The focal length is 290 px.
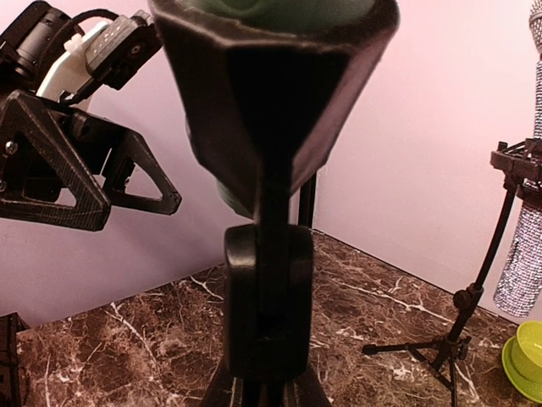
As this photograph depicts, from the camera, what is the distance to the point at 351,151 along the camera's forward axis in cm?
64.4

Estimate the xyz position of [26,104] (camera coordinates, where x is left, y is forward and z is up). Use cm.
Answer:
(11.3, 10.1, 4.8)

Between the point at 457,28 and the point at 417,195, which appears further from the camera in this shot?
the point at 417,195

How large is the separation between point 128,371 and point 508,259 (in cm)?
43.8

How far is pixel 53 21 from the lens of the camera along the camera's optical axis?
16.4 centimetres

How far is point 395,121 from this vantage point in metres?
0.540

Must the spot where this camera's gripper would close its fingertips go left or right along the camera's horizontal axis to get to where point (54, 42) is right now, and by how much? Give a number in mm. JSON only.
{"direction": "left", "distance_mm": 169}

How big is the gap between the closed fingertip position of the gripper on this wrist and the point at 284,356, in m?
0.040

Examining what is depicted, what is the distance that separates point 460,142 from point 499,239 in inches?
11.50

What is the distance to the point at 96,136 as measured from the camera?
0.187 meters

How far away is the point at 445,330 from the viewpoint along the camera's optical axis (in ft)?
1.277

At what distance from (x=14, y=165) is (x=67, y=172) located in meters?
0.038

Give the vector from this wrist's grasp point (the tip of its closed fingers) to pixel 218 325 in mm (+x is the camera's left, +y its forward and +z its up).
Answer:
(69, 329, -136)

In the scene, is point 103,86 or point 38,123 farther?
point 103,86

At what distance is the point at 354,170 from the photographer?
649 mm

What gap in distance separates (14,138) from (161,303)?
16.25 inches

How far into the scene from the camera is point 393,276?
54.3 centimetres

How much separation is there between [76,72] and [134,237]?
39.1 centimetres

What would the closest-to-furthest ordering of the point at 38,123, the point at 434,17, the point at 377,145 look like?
the point at 38,123, the point at 434,17, the point at 377,145

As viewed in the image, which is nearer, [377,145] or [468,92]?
[468,92]

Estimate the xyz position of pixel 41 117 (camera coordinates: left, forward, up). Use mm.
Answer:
(105, 106, 41)

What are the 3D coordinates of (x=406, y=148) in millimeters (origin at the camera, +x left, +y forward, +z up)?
(-291, 536, 113)

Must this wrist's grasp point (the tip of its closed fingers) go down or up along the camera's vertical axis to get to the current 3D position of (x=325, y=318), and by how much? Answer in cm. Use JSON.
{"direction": "down", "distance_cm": 13.4}

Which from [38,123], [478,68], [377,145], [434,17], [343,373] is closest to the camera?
[343,373]

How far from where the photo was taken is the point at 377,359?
0.351 m

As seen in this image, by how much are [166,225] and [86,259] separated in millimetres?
166

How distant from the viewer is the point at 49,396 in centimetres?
24.8
